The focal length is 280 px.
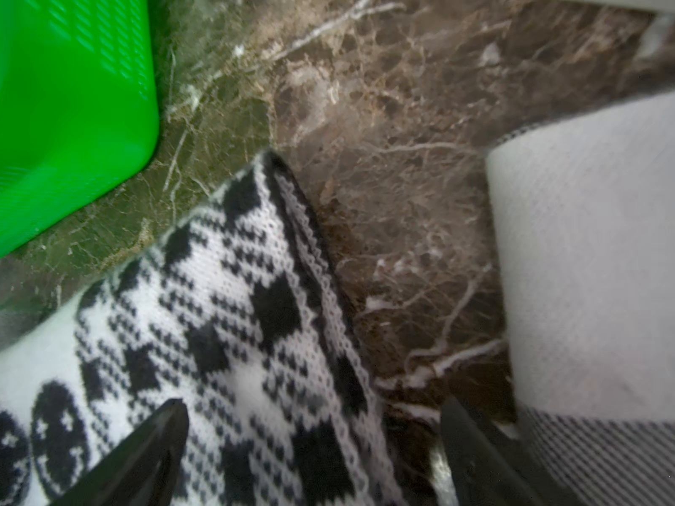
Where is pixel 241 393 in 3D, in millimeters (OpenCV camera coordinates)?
(-36, 48, 101)

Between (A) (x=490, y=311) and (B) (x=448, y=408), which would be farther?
(A) (x=490, y=311)

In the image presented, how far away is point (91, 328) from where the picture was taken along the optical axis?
128 mm

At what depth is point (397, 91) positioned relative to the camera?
0.438 feet

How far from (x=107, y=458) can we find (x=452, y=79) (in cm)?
16.4

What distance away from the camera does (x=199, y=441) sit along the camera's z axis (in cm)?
10.6

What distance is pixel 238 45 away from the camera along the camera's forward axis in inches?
6.79

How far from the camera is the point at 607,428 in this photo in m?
0.08

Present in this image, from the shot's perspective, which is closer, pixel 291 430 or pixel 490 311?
pixel 291 430

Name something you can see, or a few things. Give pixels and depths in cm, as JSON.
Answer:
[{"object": "checked panel", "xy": [224, 341], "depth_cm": 10.3}, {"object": "pale woven cloth", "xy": [610, 262], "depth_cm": 8.3}]

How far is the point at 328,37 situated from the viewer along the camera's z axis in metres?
0.15

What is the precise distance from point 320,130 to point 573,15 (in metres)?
0.10

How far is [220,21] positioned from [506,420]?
0.25 meters

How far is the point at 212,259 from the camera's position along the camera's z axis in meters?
0.10

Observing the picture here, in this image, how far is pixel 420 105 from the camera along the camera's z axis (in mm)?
129

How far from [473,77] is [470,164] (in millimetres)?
34

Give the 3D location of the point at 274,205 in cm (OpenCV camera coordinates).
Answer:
(-2.3, -1.6, 9.8)

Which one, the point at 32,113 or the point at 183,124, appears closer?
the point at 32,113
